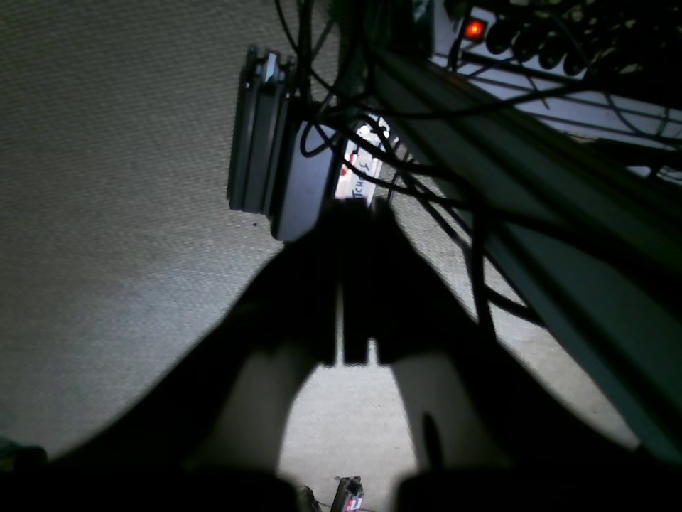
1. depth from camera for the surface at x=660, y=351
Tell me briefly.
The camera sees the surface at x=660, y=351 at a depth of 12.0 cm.
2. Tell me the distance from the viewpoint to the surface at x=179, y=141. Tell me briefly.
From where the picture was taken, the surface at x=179, y=141 is about 56.1 cm away.
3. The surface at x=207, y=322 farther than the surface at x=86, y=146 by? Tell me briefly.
The surface at x=207, y=322 is farther from the camera than the surface at x=86, y=146 by 21.7 cm.
